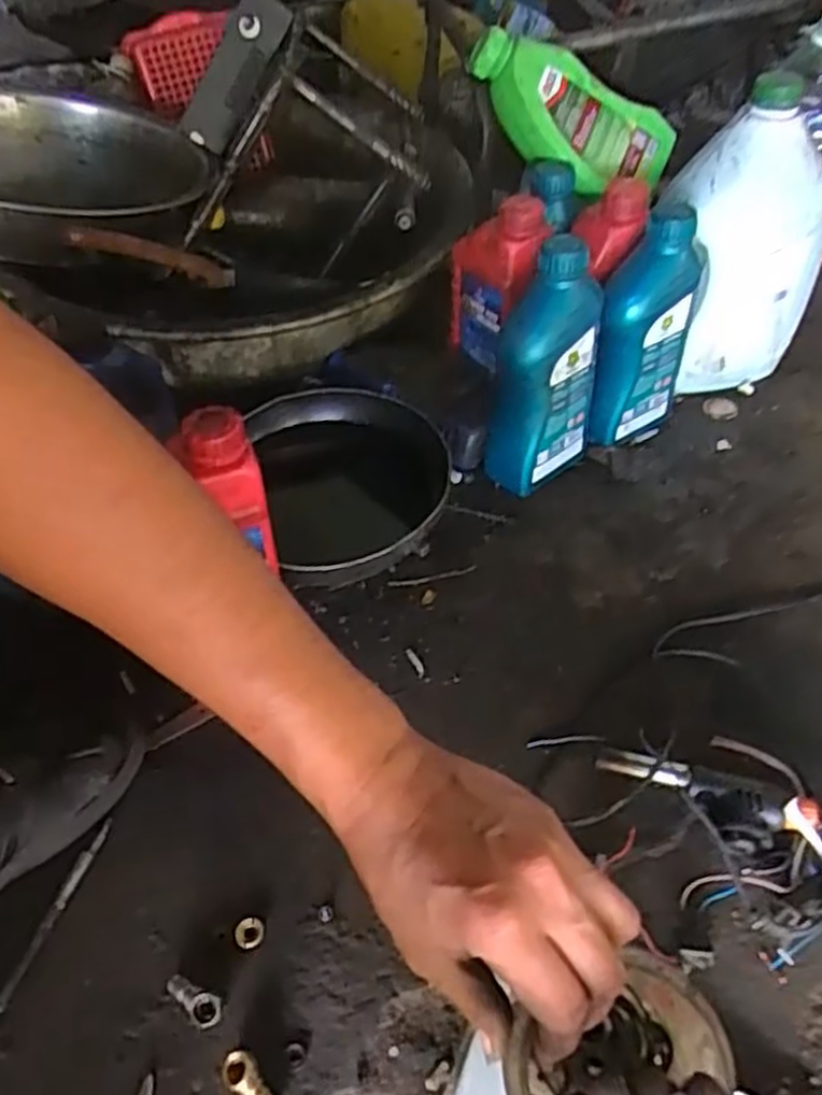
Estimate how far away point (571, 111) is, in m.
0.81
